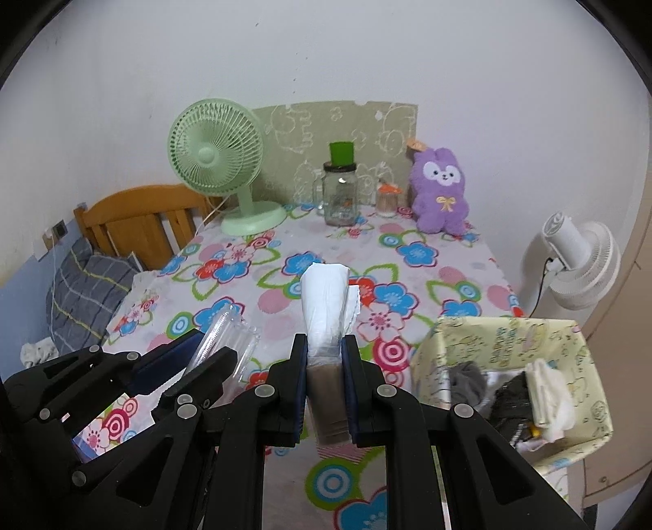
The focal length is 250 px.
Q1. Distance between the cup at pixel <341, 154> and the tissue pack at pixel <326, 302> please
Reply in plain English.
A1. About 429 mm apart.

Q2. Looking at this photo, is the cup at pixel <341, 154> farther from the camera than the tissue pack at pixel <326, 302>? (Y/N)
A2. Y

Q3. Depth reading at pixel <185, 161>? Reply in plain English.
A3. Depth: 412 mm.

